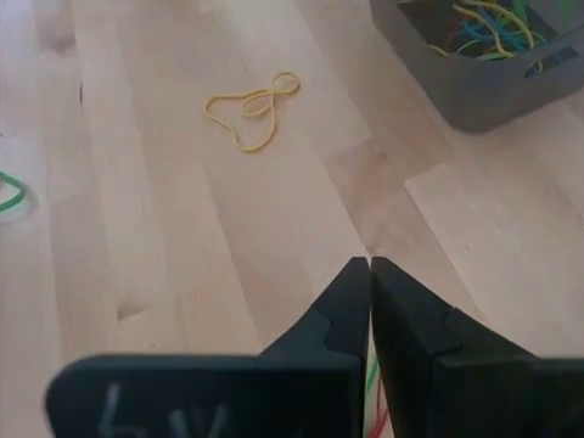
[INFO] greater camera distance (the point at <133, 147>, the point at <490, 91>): the point at <133, 147>
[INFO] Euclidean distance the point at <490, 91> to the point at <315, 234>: 15.3 cm
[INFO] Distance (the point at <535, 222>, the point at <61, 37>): 52.8 cm
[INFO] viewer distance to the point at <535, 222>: 25.6 cm
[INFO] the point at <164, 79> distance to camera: 40.4 cm
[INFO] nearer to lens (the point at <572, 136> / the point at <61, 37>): the point at <572, 136>
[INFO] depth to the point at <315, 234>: 29.3 cm
